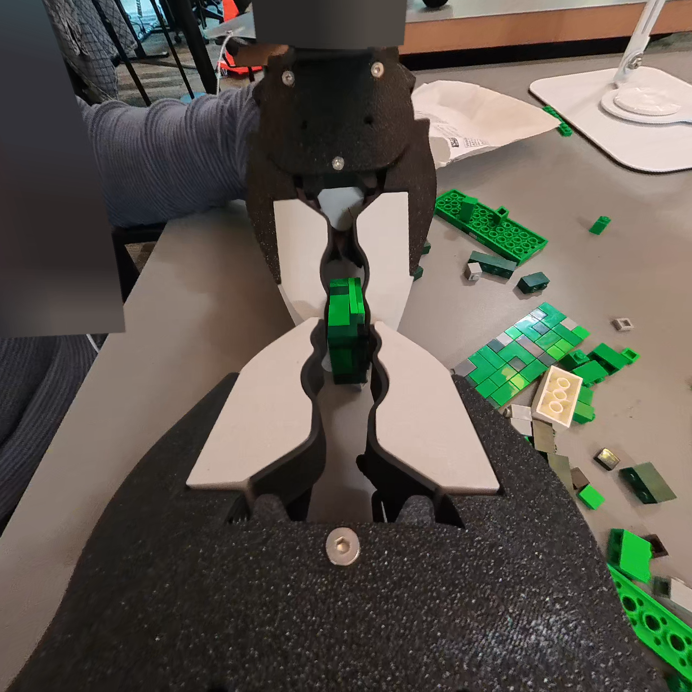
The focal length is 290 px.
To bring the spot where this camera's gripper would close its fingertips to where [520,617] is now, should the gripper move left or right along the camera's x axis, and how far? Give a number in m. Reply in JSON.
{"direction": "right", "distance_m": 0.025}

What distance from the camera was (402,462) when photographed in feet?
0.220

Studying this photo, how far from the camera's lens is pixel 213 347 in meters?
0.200

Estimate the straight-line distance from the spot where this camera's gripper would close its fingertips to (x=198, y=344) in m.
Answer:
0.119

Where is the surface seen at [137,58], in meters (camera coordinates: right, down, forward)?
(-1.996, -2.750, 2.774)

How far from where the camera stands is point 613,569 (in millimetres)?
122

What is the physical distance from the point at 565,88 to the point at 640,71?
0.104 m

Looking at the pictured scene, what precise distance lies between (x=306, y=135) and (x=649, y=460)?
0.760 feet

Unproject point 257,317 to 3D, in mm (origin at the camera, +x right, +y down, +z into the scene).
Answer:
(-65, -21, 212)

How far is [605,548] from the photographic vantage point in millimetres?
130

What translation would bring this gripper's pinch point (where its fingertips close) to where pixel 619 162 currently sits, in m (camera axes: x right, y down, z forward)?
(0.263, -0.167, 0.136)

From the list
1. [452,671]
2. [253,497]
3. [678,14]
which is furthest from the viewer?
[678,14]

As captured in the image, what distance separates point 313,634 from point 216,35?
0.587 m

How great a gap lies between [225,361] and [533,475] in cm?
17.9

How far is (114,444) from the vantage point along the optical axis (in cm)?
16.9

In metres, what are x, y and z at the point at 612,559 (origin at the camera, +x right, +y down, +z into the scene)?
(0.115, 0.093, 0.126)

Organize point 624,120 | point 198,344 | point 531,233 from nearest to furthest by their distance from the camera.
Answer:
point 198,344, point 531,233, point 624,120

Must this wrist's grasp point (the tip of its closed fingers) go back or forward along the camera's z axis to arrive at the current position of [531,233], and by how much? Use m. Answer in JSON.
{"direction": "forward", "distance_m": 0.085}

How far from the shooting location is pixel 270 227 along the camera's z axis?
0.146m

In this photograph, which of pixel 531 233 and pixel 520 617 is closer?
pixel 520 617

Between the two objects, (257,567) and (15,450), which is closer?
(257,567)

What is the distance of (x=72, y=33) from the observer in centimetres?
129.0

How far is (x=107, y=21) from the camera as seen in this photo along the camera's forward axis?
4.484 ft

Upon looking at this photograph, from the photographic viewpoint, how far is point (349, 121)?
134 millimetres

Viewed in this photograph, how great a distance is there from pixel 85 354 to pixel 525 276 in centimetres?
39.4

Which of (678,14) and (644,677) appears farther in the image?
(678,14)

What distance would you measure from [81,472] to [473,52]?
2.191 ft
